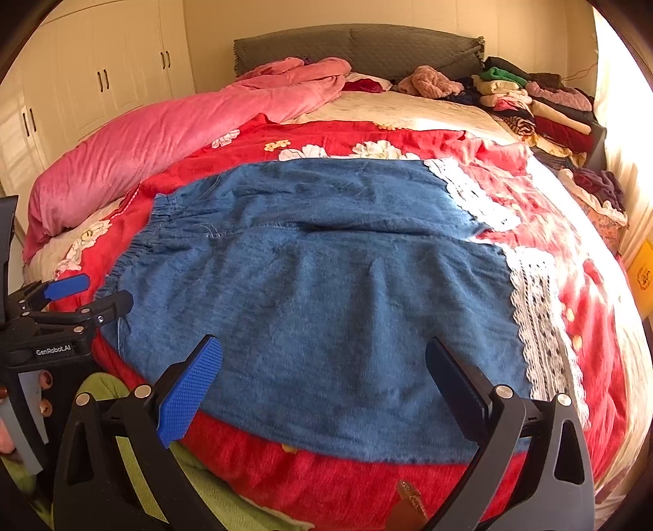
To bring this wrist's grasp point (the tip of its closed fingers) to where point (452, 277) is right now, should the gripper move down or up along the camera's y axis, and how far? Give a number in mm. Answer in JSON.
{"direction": "up", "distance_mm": 29}

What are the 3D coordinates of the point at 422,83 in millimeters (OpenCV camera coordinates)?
(632, -1194, 1201)

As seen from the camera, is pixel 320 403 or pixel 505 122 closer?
pixel 320 403

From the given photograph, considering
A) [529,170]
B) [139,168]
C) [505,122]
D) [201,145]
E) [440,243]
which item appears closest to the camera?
[440,243]

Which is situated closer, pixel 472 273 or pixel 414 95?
pixel 472 273

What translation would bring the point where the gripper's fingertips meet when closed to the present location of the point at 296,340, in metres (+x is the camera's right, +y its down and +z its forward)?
(-0.022, 0.016, 0.050)

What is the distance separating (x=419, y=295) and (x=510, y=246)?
0.150 metres

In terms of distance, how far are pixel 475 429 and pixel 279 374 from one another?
0.444 ft

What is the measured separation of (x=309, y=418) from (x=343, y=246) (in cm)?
15.7

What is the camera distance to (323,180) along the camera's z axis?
0.325 meters

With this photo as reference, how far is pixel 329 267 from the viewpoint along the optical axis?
8.78 inches

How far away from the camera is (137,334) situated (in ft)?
0.562

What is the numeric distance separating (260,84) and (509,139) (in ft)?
3.798

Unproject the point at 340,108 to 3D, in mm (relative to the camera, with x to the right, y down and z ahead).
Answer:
(65, -660, 877)

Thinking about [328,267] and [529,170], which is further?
[529,170]

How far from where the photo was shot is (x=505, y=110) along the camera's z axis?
1.007 m

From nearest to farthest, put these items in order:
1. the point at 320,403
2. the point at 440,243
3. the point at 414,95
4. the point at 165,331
the point at 320,403 → the point at 165,331 → the point at 440,243 → the point at 414,95

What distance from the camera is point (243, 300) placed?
0.209 meters

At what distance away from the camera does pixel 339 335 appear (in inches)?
7.14

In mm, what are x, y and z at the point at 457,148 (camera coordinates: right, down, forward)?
(274, -248, 419)

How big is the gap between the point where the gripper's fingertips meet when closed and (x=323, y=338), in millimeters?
52

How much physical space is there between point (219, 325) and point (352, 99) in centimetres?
130.4

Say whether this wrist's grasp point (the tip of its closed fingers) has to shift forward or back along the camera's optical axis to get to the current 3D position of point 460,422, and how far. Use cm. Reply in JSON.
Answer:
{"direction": "back", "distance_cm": 6.1}

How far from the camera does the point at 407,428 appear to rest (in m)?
0.133

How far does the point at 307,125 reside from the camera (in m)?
0.554

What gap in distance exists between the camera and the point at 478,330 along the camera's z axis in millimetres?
165

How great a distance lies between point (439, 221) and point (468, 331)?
0.517 feet
